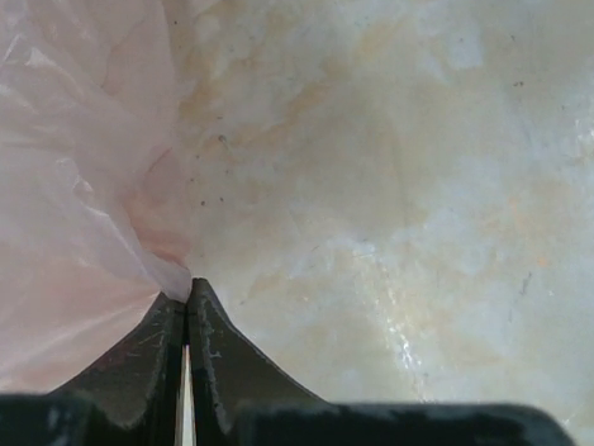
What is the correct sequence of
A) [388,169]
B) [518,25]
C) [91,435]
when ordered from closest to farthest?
[91,435] → [518,25] → [388,169]

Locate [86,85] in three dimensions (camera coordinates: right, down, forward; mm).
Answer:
(-92, -61, 228)

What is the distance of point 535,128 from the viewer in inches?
8.57

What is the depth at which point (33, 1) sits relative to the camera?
8.78 inches

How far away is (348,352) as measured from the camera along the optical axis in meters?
0.255

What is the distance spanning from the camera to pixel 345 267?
0.248 meters

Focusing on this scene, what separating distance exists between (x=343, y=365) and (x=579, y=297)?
0.097m

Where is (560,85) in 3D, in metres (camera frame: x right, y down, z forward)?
(0.093, -0.050, 0.213)

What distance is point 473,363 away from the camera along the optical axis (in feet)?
0.791

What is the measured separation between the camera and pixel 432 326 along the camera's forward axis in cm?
24.3

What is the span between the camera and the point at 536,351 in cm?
23.3

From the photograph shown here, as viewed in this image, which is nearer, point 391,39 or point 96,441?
point 96,441

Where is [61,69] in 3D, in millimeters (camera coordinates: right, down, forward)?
(-103, -68, 226)

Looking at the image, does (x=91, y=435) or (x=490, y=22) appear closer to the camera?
(x=91, y=435)

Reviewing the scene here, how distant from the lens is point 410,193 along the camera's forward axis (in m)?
0.234

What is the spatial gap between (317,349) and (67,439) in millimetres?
235

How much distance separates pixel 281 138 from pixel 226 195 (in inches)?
1.50

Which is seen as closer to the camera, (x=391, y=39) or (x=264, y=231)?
(x=391, y=39)

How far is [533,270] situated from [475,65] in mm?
82

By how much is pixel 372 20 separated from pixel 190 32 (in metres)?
0.081

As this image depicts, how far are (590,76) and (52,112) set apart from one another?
0.210 meters

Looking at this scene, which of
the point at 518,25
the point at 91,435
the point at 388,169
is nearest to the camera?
the point at 91,435

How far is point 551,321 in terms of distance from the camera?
23.0cm
